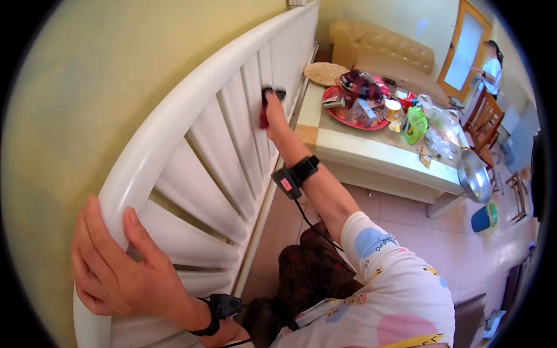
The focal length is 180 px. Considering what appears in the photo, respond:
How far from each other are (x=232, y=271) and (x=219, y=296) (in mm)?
311

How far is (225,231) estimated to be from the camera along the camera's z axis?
0.402 meters

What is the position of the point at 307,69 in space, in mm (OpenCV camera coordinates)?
(216, -667, 958)

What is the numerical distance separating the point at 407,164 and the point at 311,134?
437mm

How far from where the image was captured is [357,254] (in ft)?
0.784

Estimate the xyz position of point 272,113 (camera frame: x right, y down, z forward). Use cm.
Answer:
(0.1, -13.2, 36.6)

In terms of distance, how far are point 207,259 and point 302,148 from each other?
30.5 centimetres

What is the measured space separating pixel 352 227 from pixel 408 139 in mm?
654

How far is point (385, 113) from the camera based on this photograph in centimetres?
68.8

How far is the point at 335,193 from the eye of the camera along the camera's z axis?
1.047 ft

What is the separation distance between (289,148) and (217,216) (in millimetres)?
199

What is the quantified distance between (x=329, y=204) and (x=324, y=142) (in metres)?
0.408

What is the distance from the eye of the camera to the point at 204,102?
0.191 meters

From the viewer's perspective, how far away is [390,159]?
1.981 ft

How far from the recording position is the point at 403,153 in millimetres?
616

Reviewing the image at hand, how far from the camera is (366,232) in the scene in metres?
0.250

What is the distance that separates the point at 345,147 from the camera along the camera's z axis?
0.646m

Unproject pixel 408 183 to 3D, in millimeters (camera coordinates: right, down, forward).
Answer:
(914, 52, 945)
